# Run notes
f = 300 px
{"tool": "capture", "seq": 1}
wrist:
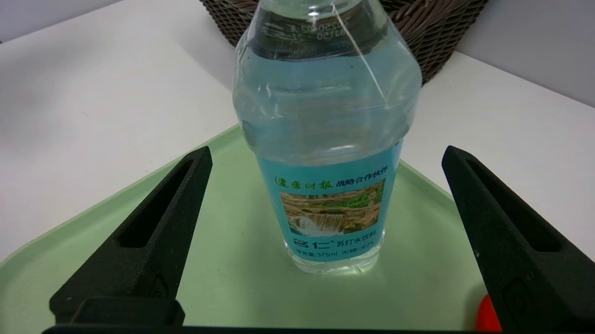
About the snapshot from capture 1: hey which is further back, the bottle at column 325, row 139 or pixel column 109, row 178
Pixel column 109, row 178
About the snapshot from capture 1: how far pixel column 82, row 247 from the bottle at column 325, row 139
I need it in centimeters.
21.3 centimetres
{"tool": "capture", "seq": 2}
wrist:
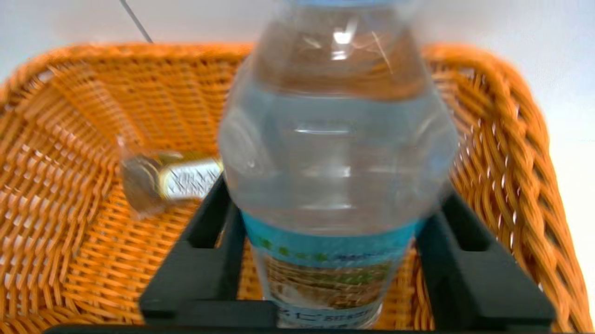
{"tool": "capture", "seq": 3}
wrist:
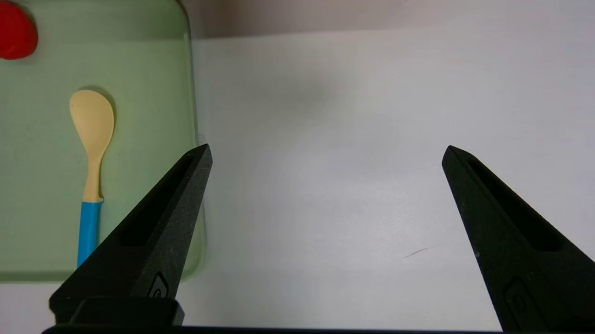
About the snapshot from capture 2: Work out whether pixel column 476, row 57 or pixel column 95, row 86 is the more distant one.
Pixel column 95, row 86
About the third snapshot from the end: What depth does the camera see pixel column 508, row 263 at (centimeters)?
7.7 centimetres
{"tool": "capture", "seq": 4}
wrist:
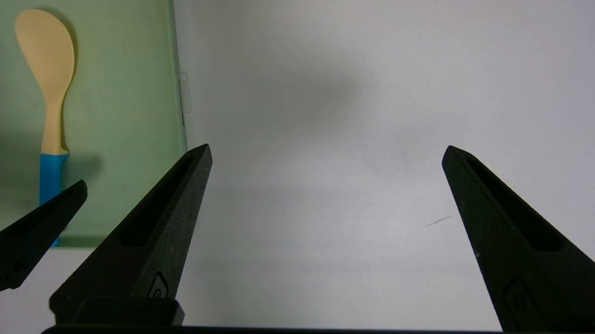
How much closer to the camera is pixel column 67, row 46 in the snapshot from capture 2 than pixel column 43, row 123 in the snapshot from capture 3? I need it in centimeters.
8.9 centimetres
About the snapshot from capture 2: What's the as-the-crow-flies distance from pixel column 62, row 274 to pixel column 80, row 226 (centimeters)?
3.2 centimetres
